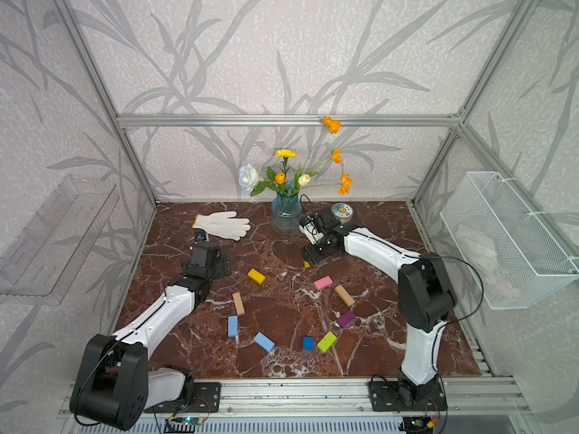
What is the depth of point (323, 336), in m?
0.856
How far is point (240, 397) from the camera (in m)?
0.764
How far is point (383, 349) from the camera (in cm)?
84.1
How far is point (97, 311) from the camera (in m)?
0.895
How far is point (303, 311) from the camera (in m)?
0.914
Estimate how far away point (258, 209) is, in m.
1.206
